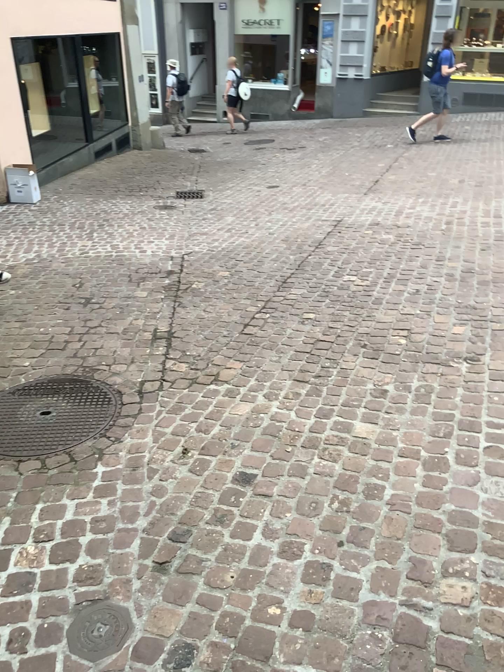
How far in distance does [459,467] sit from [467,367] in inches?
32.9

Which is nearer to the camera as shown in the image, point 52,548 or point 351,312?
point 52,548

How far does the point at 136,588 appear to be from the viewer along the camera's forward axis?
6.04ft

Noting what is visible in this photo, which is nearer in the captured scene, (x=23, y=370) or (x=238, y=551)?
(x=238, y=551)

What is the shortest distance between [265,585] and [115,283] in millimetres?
3143

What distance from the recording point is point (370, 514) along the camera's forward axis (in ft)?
6.66

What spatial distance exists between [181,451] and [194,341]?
44.0 inches

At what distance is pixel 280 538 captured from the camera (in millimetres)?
1974

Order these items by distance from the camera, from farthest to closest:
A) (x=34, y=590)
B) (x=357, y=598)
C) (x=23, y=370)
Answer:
(x=23, y=370) > (x=34, y=590) > (x=357, y=598)

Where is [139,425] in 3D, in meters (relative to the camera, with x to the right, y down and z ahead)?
(-0.54, 0.47, 2.70)

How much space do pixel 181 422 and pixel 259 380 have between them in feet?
1.68

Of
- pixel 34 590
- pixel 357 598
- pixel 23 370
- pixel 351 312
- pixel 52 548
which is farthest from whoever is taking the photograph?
pixel 351 312

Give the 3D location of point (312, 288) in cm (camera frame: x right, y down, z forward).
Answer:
(46, -30, 415)

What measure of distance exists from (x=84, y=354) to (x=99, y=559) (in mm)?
1643

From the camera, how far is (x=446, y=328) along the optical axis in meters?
3.33

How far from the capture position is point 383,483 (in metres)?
2.17

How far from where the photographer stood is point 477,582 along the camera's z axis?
1.72 m

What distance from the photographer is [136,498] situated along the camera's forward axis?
2229mm

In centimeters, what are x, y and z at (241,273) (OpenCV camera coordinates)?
(-8, -46, 462)

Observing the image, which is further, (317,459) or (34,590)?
(317,459)

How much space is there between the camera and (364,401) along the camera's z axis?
2691mm

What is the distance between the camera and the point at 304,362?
3123mm

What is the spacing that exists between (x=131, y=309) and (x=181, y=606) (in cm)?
253
